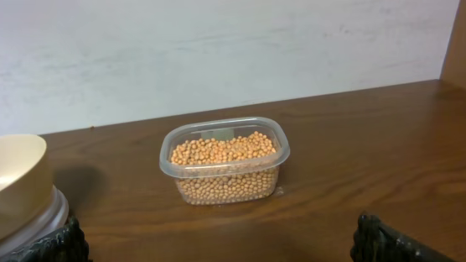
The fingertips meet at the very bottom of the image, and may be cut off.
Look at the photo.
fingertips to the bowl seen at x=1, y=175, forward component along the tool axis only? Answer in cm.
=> 25.2 centimeters.
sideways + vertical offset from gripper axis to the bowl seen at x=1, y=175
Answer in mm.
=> To line the gripper up with the bowl seen at x=1, y=175 in its own frame, it should move 299 millimeters to the left and 116 millimeters down.
